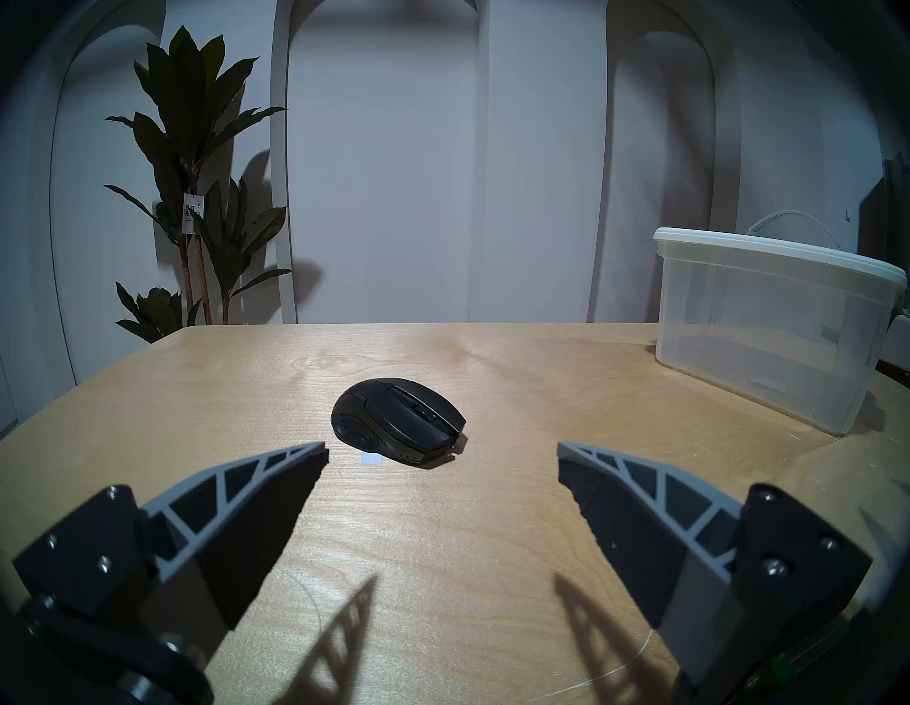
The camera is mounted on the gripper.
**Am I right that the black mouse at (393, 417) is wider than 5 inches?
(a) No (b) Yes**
a

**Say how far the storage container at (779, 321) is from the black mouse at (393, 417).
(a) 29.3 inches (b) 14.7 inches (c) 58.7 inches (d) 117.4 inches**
b

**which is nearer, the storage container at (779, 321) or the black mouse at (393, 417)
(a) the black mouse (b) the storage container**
a

